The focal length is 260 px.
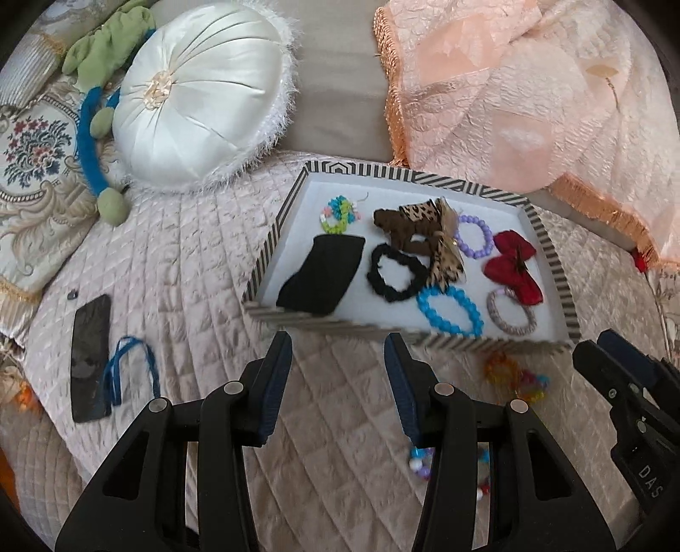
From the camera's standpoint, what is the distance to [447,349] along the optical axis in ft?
0.691

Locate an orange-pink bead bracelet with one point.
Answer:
[514,376]

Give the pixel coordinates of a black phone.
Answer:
[89,357]

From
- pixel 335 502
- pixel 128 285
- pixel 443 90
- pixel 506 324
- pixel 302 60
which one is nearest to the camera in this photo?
pixel 335 502

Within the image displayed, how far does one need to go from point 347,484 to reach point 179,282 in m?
0.259

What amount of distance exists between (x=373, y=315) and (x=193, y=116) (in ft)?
1.178

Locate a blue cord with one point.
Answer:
[116,378]

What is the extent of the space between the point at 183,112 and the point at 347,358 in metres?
0.392

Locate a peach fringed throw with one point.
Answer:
(531, 98)

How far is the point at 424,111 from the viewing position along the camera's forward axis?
0.320m

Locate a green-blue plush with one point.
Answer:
(86,131)

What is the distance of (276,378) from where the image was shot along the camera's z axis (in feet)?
0.291

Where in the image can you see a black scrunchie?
(398, 272)

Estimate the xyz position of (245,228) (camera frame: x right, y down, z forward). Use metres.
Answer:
(-0.113, -0.062, 0.310)

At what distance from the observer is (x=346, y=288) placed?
239 millimetres

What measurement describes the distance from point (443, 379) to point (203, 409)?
19.2 centimetres

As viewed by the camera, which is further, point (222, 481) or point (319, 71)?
point (319, 71)

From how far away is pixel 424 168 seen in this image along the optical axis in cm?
38.5

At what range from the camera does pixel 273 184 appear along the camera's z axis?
36.7 cm

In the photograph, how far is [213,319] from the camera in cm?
23.3

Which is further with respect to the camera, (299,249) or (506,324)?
(299,249)

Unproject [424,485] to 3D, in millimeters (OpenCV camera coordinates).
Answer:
(66, 155, 143)

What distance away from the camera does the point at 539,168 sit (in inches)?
11.50
